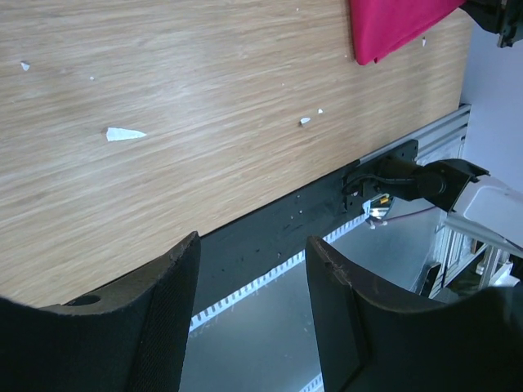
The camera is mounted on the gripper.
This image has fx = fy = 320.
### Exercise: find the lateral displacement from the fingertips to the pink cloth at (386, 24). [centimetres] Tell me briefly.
16.6 centimeters right, approximately.

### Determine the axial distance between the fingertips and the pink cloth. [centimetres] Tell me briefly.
Close to 35.0 centimeters.

